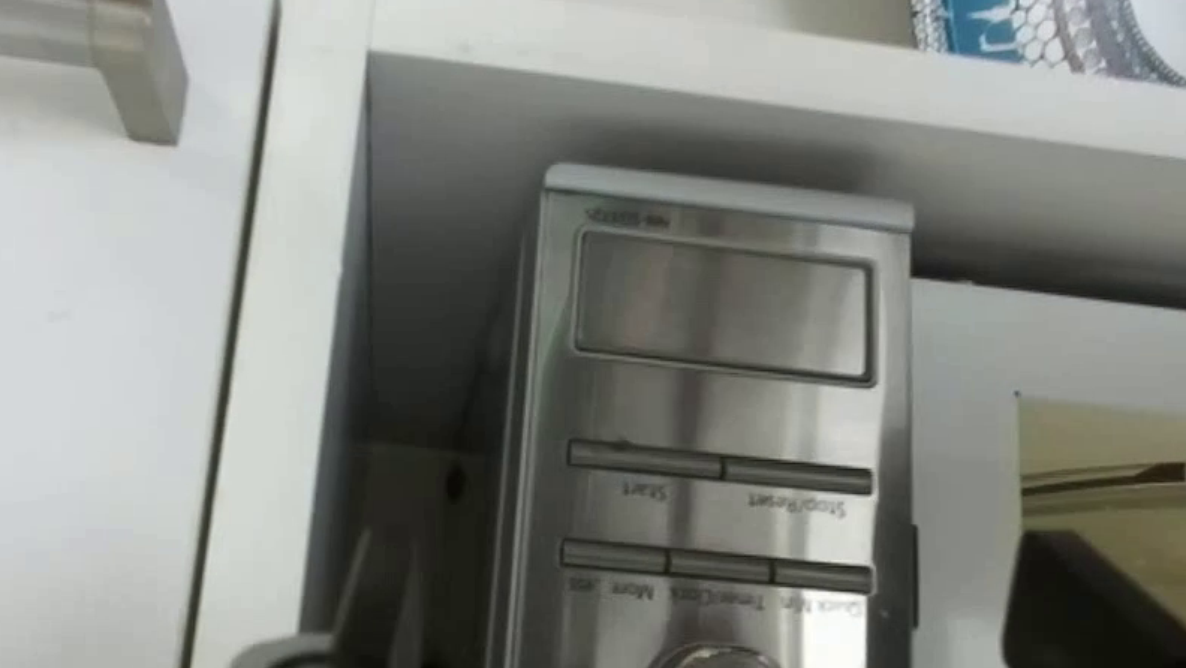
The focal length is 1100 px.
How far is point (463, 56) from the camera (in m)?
0.237
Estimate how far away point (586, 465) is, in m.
0.235
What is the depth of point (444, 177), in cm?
28.8
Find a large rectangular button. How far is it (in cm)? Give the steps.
Pixel: (583, 554)
Edge pixels: (560, 551), (664, 562)
Span in pixels = sqrt((664 - 560)^2 + (562 - 551)^2) = 105 px
Actual span: about 2.2 cm
Distance from the camera = focal length * actual span / span in pixels = 1100 * 2.2 / 105 = 23.0 cm
